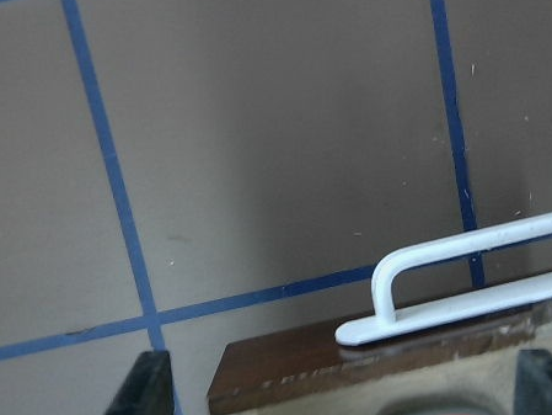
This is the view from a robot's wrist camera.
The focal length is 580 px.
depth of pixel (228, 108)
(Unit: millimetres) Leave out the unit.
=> 400
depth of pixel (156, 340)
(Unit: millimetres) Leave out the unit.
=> 425
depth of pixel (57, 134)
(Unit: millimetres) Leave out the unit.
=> 404
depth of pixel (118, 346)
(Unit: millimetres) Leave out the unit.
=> 426
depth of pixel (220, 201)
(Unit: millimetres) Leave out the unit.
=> 409
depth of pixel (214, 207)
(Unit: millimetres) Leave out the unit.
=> 410
